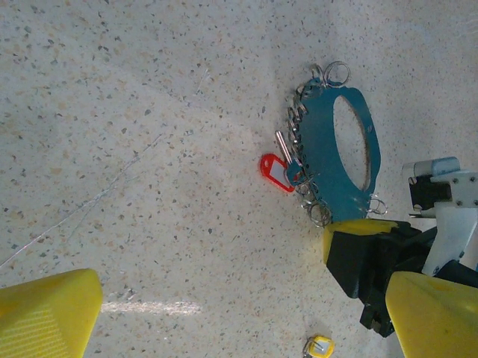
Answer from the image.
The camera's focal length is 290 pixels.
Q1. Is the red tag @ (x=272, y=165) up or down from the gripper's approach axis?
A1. Down.

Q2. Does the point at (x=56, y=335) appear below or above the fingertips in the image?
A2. Below.

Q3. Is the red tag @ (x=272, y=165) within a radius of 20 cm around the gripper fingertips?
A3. Yes.

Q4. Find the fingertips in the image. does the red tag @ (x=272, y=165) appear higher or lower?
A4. Higher.

